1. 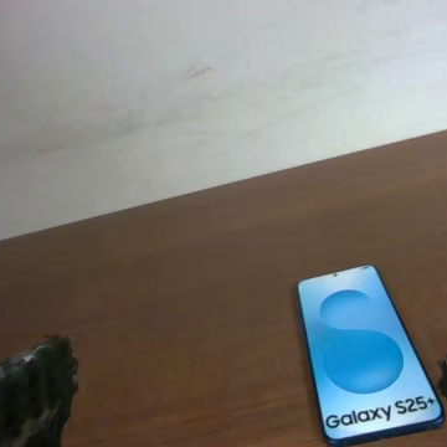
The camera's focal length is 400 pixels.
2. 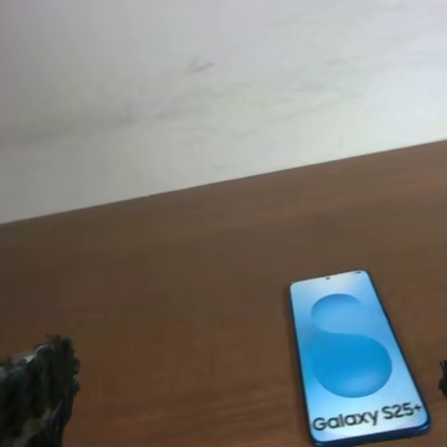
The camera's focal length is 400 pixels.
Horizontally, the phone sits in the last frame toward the right.
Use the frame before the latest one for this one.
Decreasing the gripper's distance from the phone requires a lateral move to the right.
